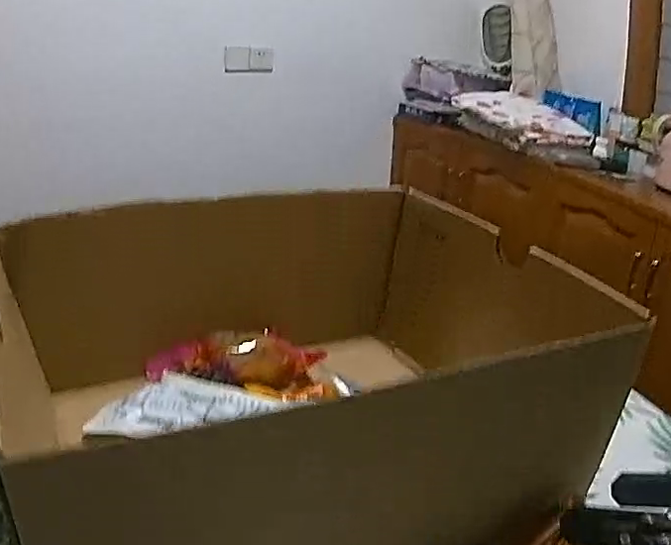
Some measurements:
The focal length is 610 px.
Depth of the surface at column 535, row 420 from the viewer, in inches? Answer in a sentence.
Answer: The surface at column 535, row 420 has a depth from the camera of 10.2 inches.
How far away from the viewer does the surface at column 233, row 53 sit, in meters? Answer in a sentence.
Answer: In camera coordinates, the surface at column 233, row 53 has a depth of 1.936 meters.
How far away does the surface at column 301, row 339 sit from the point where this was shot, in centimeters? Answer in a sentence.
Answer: From where the picture was taken, the surface at column 301, row 339 is about 46.8 centimeters away.
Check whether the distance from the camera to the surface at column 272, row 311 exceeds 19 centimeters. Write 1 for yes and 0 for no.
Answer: 1
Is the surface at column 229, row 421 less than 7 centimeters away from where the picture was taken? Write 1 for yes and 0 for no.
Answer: 0
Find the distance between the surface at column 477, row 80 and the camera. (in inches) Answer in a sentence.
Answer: The surface at column 477, row 80 appears at a camera distance of 81.9 inches.
